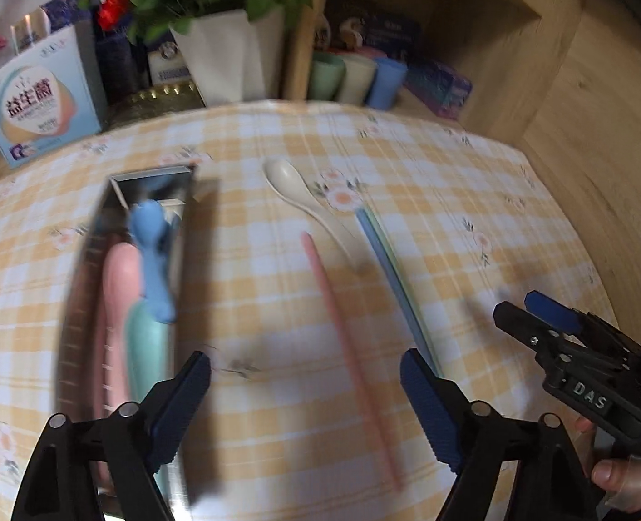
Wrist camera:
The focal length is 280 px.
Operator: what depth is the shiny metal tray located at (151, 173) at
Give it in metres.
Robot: about 0.219 m
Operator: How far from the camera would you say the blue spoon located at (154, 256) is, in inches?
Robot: about 6.6 in
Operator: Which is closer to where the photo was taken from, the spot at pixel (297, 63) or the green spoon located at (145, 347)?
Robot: the green spoon located at (145, 347)
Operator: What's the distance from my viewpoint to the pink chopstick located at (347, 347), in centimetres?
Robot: about 20.2 cm
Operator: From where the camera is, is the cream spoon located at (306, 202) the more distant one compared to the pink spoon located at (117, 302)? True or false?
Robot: true
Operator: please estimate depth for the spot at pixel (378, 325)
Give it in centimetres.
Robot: about 21.7 cm
